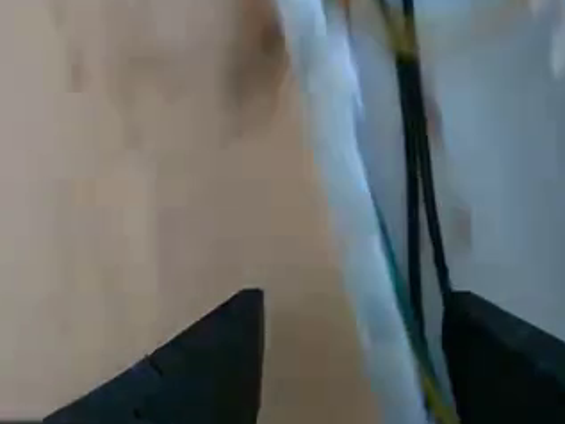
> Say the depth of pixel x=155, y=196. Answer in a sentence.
The estimated depth of pixel x=155, y=196 from the camera is 13.6 cm.
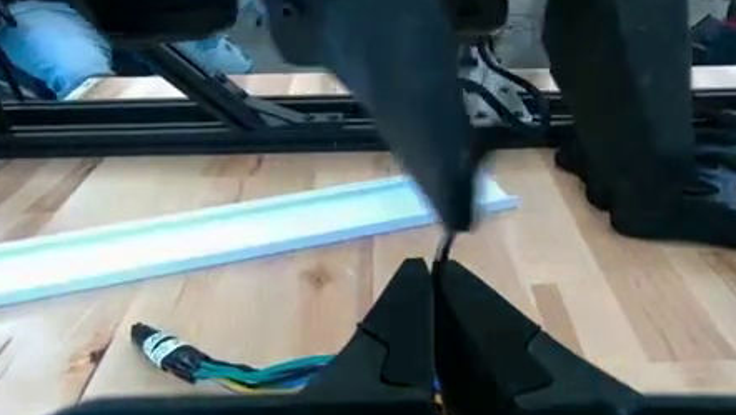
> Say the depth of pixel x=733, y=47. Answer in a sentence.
The estimated depth of pixel x=733, y=47 from the camera is 203.4 cm.
